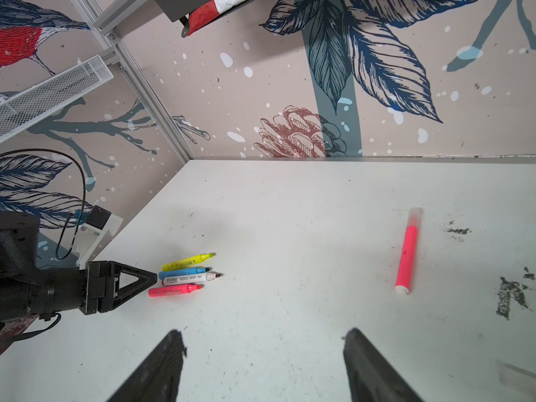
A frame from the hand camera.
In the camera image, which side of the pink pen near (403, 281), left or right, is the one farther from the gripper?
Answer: Right.
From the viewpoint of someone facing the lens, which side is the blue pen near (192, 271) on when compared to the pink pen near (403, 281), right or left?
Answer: Right.
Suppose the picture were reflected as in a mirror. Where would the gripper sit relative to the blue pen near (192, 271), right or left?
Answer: Left.
